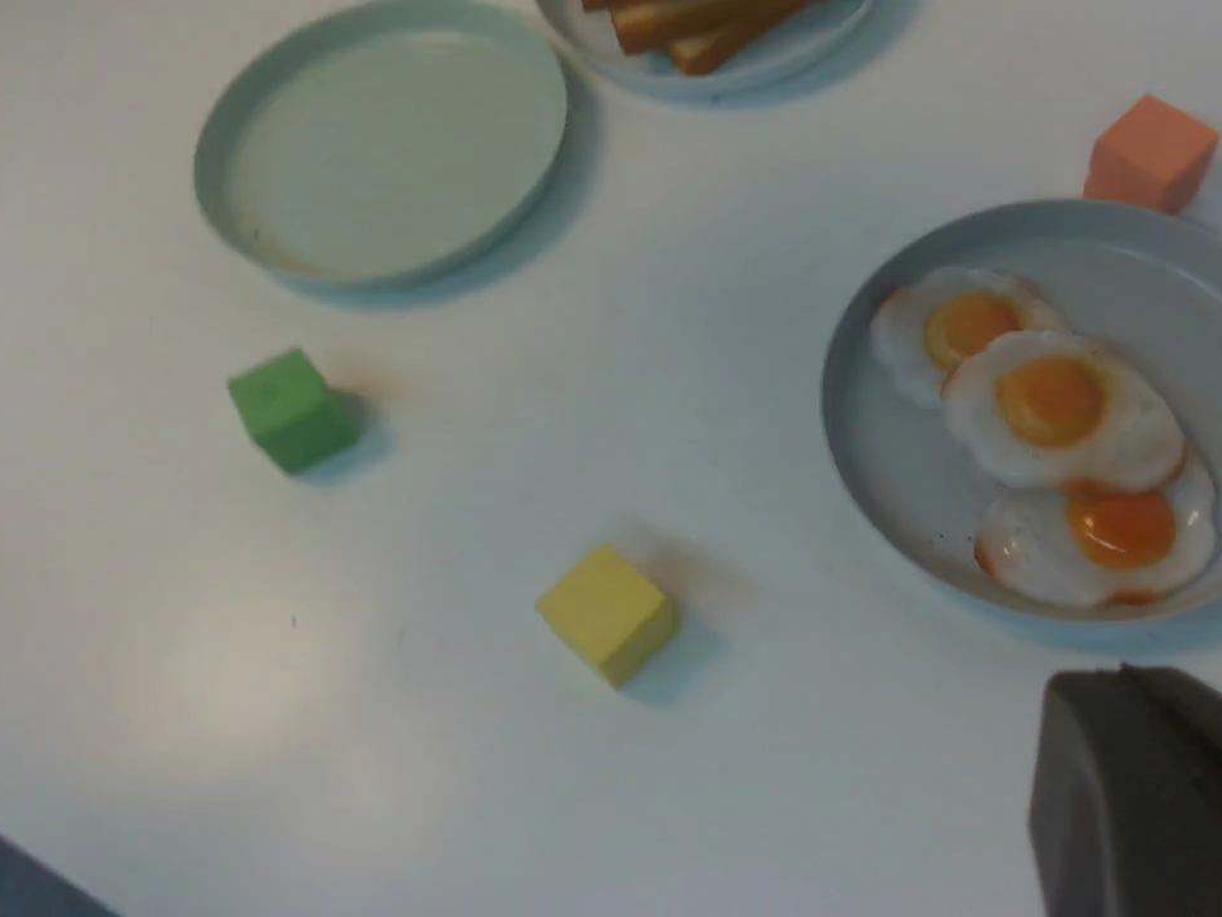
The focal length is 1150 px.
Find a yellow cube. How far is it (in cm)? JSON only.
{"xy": [605, 614], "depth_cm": 41.0}
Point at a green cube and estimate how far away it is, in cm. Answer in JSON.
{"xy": [290, 410], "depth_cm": 47.5}
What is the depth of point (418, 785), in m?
0.429
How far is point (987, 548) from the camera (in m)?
0.429
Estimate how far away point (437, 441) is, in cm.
49.7
